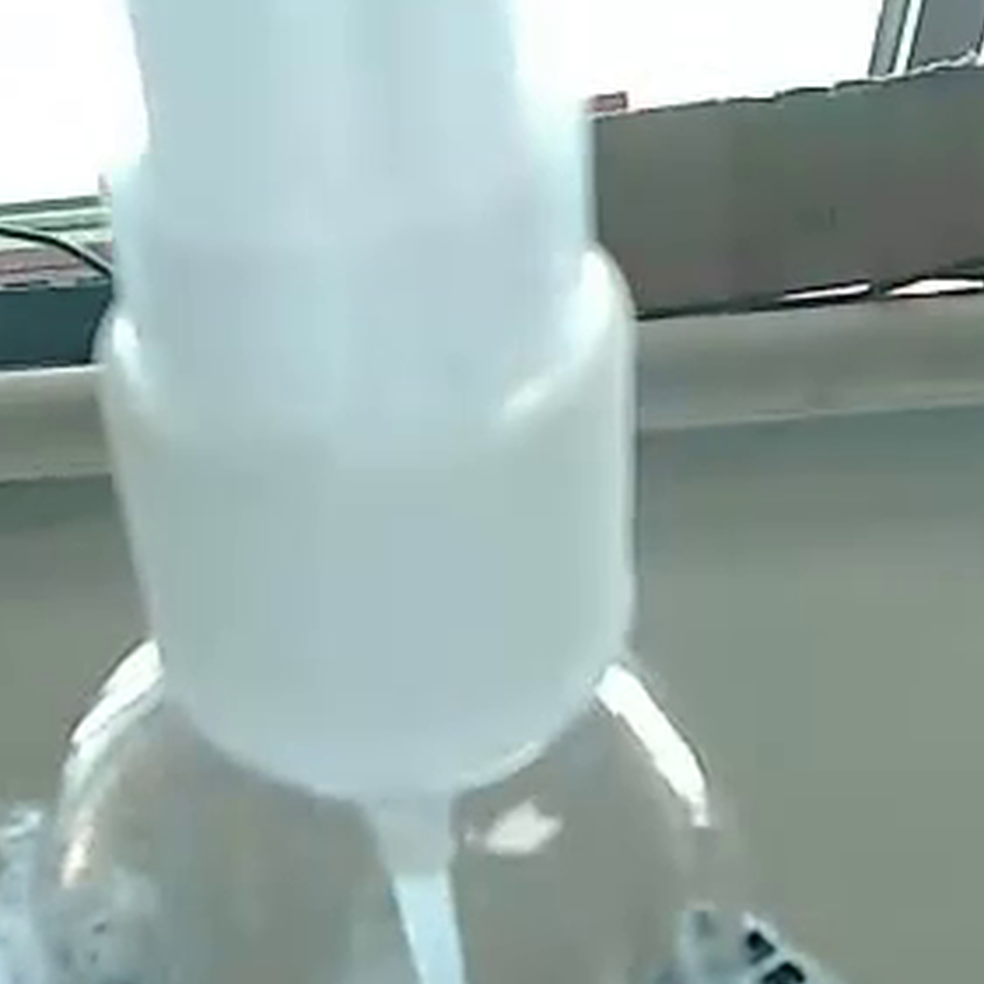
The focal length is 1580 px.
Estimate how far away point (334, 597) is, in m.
0.088
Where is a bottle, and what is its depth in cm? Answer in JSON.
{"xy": [386, 915], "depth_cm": 10.0}
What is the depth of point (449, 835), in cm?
9.9
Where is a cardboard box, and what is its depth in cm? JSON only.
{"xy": [884, 180], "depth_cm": 40.2}
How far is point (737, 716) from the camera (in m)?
0.454
